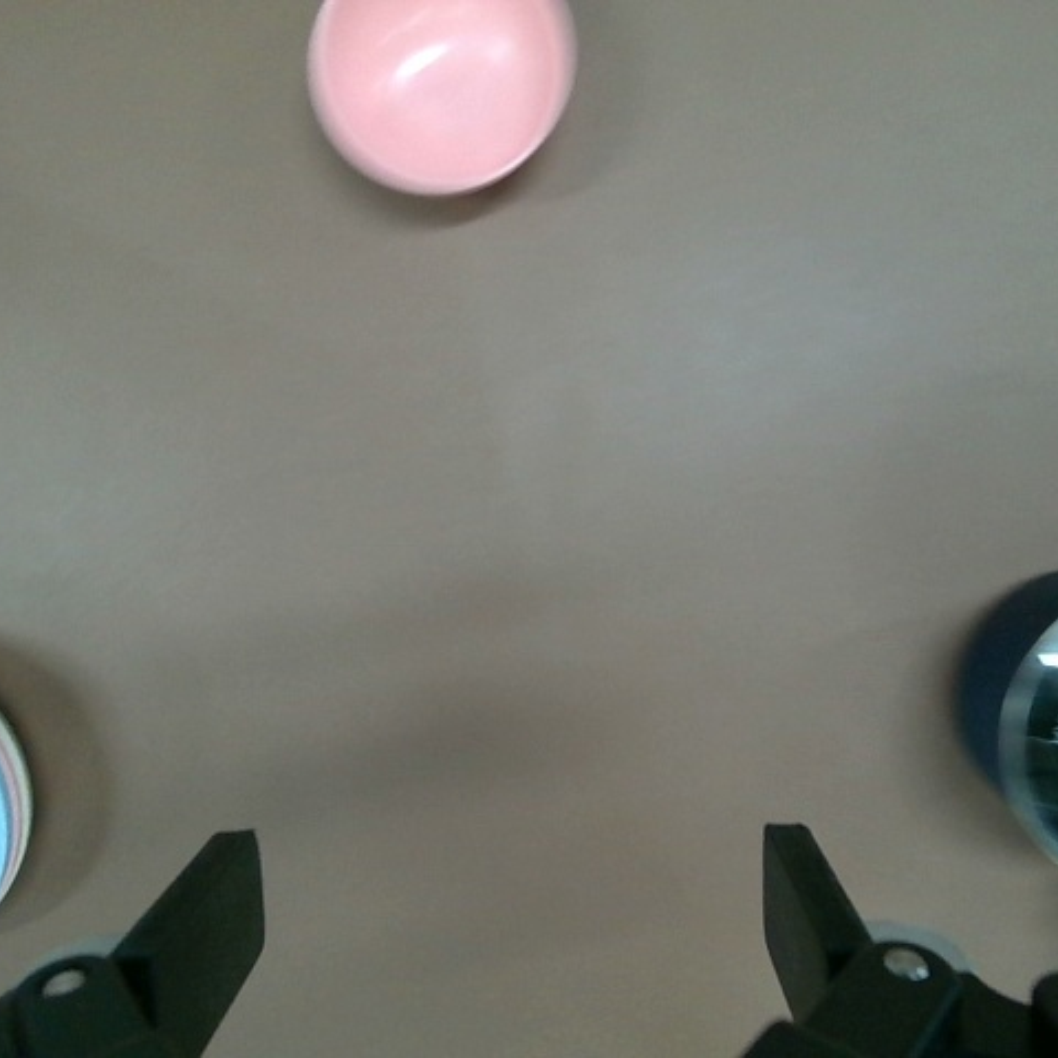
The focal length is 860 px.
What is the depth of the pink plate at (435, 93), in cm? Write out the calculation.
Actual size ≈ 14.1 cm
Edges: (311, 96), (567, 96)
Apparent size = 567 - 311 = 256 px
Distance from the camera = focal length × actual size / apparent size = 860 × 14.1 / 256 = 47.4 cm
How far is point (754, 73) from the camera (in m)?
0.492
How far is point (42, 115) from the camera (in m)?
0.511
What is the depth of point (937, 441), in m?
0.505
